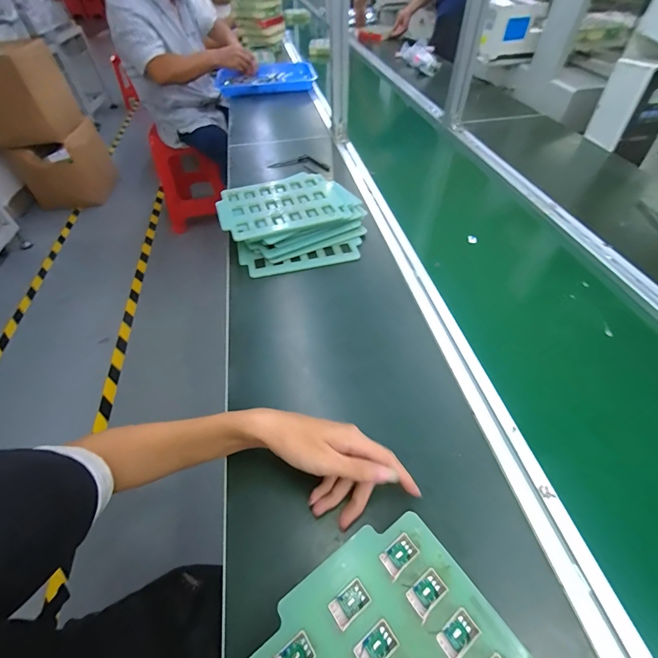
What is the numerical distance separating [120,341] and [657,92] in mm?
1872

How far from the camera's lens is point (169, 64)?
1.213 m

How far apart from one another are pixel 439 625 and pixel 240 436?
224 millimetres

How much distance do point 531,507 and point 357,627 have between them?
0.212 m

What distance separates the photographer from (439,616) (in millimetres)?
262

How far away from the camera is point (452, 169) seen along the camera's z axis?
50.82 inches

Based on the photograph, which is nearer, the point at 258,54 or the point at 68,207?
the point at 258,54

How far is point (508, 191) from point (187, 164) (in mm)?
1654

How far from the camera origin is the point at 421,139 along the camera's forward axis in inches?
80.00

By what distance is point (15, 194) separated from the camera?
6.318 ft

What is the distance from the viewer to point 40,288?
5.540ft

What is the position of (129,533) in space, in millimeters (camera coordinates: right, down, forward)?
(-571, 587, 952)

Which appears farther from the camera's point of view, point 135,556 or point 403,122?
point 403,122

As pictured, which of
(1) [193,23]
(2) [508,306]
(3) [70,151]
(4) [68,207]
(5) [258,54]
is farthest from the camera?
(4) [68,207]

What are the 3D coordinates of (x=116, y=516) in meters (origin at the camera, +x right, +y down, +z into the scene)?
(-0.611, 0.539, 0.957)

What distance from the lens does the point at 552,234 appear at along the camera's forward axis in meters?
1.086

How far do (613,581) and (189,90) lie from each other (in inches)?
79.55

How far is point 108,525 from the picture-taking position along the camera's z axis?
94.2cm

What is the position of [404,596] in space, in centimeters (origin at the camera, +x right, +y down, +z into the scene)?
(6.1, 21.6, 26.8)

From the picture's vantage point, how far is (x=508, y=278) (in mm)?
1194

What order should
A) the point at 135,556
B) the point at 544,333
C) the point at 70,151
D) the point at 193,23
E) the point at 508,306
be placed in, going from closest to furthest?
the point at 135,556, the point at 544,333, the point at 508,306, the point at 193,23, the point at 70,151

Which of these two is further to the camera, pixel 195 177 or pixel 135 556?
pixel 195 177

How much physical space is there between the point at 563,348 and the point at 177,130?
1.769 m
